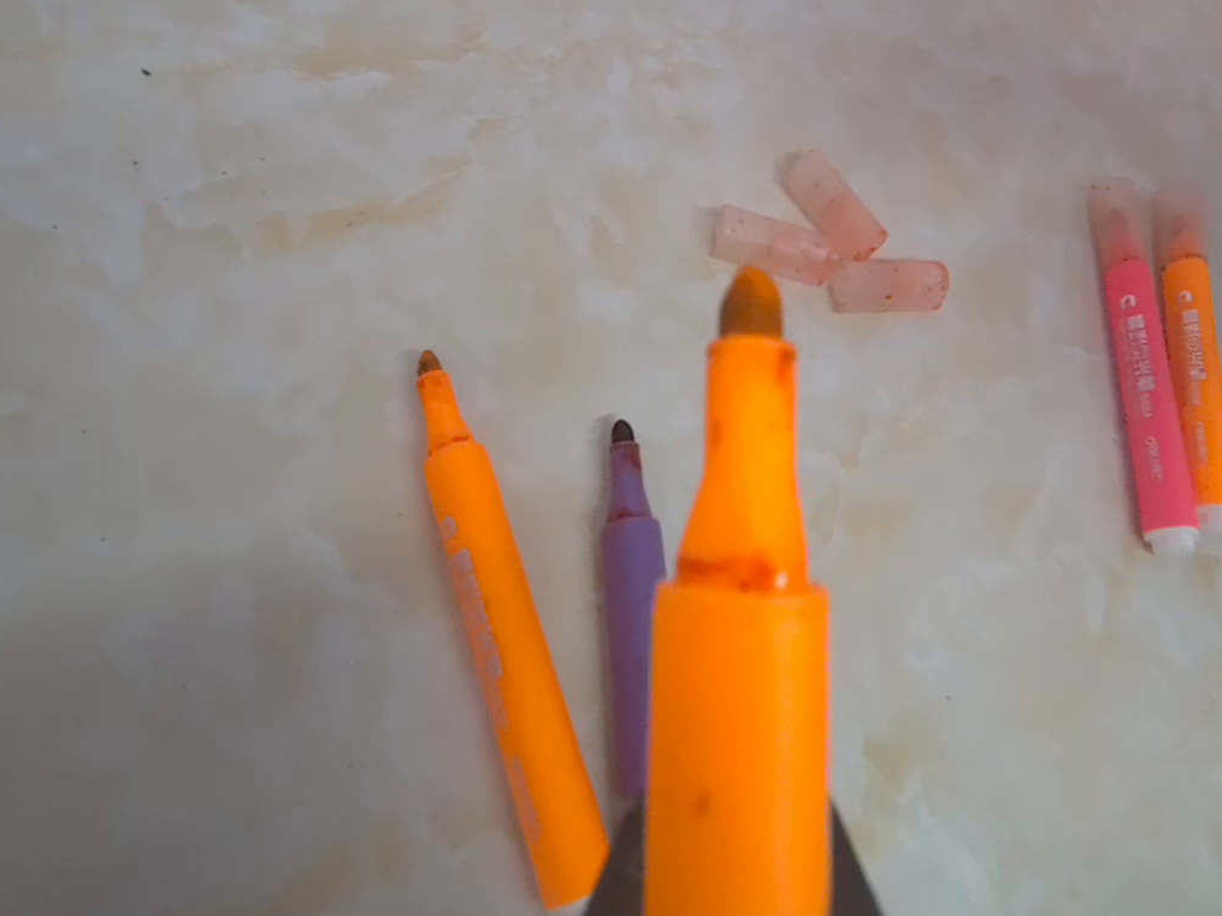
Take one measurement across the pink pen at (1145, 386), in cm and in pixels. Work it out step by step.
Real size ≈ 13.4 cm
Opposite edges: (1111, 181), (1174, 554)
Size in the image = sqrt((1174 - 1111)^2 + (554 - 181)^2) = 378 px
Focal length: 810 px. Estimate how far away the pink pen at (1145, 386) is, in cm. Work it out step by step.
Depth = focal length * real size / size in the image = 810 * 13.4 / 378 = 28.7 cm
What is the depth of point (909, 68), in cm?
31.4
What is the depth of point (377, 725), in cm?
17.2
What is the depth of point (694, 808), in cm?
6.1
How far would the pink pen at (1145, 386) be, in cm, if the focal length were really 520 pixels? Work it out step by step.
Depth = focal length * real size / size in the image = 520 * 13.4 / 378 = 18.4 cm
